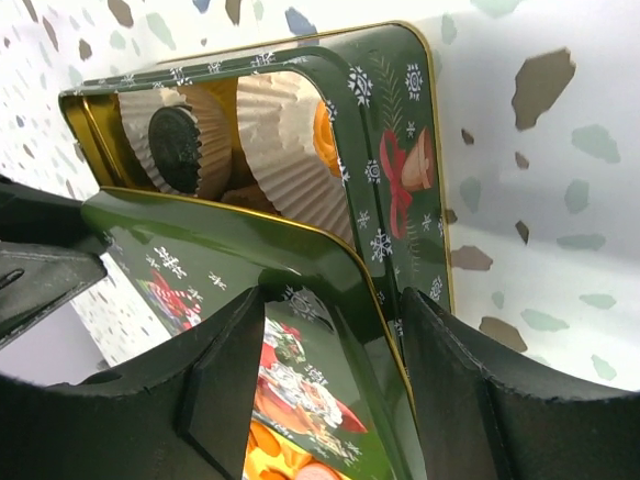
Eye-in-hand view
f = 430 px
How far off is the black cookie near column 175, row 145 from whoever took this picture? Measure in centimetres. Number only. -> 19.8
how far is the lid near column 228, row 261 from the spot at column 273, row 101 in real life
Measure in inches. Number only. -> 2.2
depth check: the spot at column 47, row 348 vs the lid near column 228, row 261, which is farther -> spot at column 47, row 348
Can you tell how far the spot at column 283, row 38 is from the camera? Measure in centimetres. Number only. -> 17.5
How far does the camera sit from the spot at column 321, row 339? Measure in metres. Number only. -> 0.143
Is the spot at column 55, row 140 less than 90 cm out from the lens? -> yep
